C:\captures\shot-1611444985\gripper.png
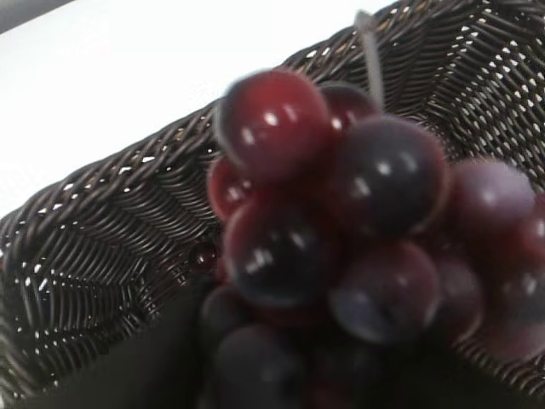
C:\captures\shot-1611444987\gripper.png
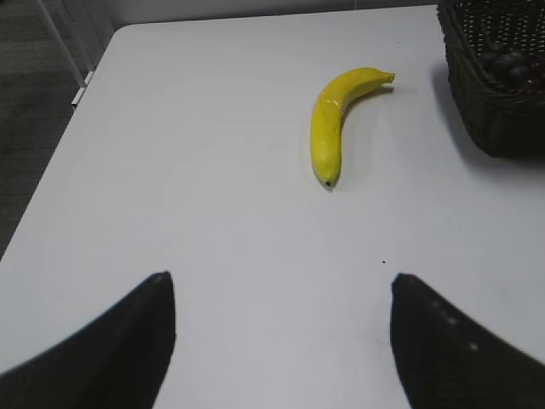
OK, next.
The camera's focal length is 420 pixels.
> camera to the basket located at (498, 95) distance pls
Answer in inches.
approx. 14 inches
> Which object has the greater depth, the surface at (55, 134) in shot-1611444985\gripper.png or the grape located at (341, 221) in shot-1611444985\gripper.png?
the surface at (55, 134) in shot-1611444985\gripper.png
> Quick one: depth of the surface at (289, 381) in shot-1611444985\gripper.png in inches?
approx. 3 inches
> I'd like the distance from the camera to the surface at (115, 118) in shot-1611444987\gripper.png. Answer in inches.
approx. 20 inches
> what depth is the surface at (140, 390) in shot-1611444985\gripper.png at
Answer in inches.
approx. 3 inches
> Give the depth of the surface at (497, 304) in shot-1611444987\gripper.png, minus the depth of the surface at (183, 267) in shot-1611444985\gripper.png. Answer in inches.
4 inches
